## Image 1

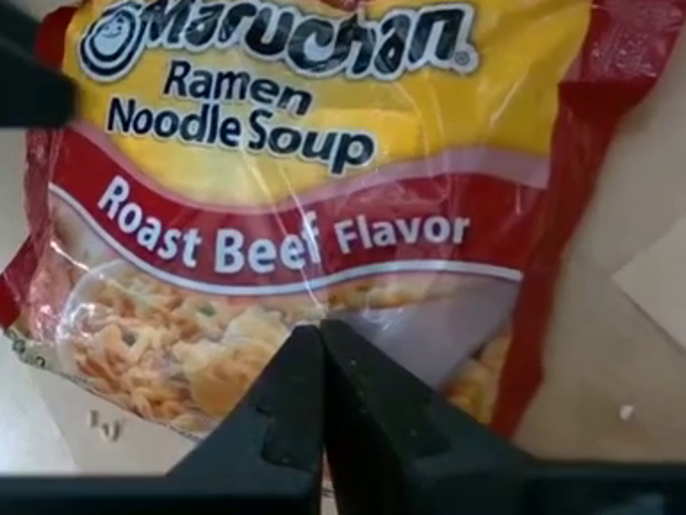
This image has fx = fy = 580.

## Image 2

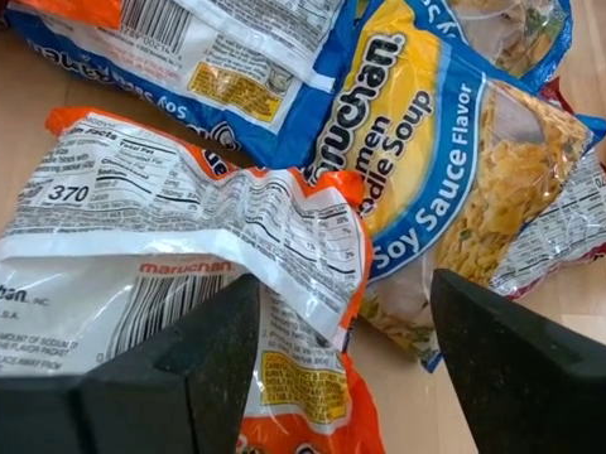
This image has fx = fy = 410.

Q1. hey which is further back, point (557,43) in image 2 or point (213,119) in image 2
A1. point (557,43) in image 2

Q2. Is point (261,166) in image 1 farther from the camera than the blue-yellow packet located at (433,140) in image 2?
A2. no

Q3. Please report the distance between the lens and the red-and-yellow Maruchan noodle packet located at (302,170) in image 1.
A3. 5 inches

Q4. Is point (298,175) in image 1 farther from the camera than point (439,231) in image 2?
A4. no

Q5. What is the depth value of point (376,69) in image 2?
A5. 6 inches

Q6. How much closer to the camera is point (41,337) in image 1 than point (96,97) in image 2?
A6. 3 inches

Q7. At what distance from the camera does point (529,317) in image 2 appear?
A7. 3 inches

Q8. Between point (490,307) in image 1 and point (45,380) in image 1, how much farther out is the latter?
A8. 2 inches

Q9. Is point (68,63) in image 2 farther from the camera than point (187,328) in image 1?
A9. yes

